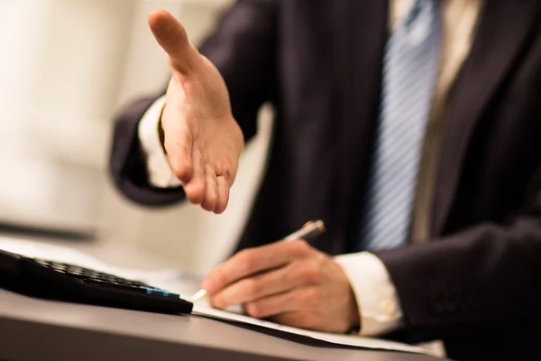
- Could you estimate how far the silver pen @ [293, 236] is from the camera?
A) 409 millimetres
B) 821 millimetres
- B) 821 millimetres
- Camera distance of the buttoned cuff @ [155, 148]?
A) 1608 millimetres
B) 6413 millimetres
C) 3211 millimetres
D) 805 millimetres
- D) 805 millimetres
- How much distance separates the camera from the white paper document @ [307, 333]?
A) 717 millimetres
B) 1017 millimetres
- A) 717 millimetres
